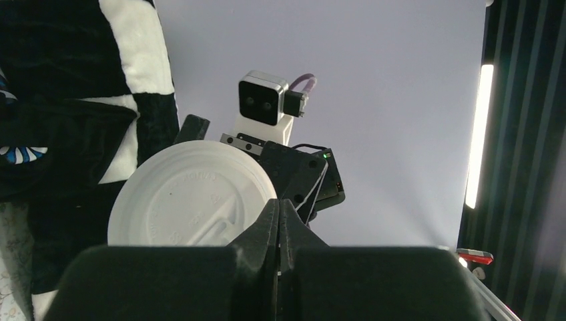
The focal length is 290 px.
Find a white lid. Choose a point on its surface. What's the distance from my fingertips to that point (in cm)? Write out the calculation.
Where the fingertips would meet: pixel (280, 199), depth ≈ 14.9 cm
White lid: pixel (195, 194), depth ≈ 15.9 cm
Ahead = object depth − fingertip depth = 15.9 − 14.9 = 1.0 cm
Right of the fingertips ≈ -4.7 cm
Down from the fingertips ≈ -0.2 cm
Total distance = √(ahead² + right² + down²) = √(1.0² + (-4.7)² + (-0.2)²) = 4.8 cm
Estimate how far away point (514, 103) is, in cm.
203.9
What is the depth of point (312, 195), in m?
0.24
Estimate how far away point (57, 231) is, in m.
0.41
